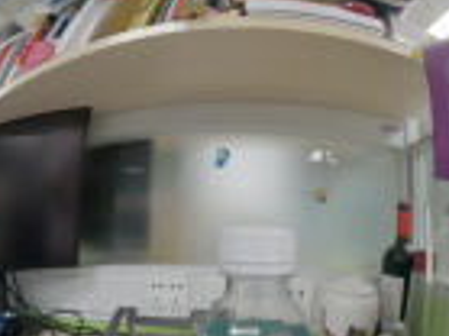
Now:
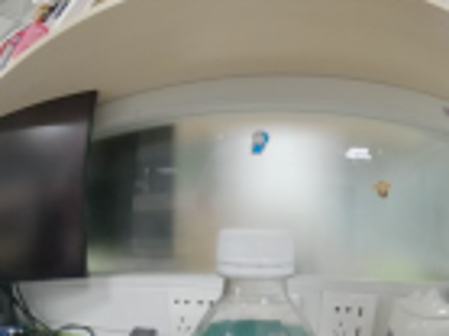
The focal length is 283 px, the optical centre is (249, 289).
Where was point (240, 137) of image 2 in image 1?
[207, 152]
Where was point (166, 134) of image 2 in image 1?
[144, 146]
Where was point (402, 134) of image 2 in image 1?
[342, 148]
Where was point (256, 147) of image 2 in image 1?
[219, 161]
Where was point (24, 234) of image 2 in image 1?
[23, 228]
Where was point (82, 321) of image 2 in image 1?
[70, 305]
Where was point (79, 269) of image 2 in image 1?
[71, 260]
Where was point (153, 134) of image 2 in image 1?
[133, 146]
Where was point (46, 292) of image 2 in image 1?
[38, 280]
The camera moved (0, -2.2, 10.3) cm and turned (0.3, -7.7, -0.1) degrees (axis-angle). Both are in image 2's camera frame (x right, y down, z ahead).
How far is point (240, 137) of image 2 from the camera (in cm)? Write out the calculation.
In image 1: (207, 152)
Lens distortion: too large to triangulate
Depth ~ 39.1 cm
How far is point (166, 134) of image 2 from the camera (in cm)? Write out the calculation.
In image 1: (144, 146)
Lens distortion: too large to triangulate
Depth ~ 39.9 cm
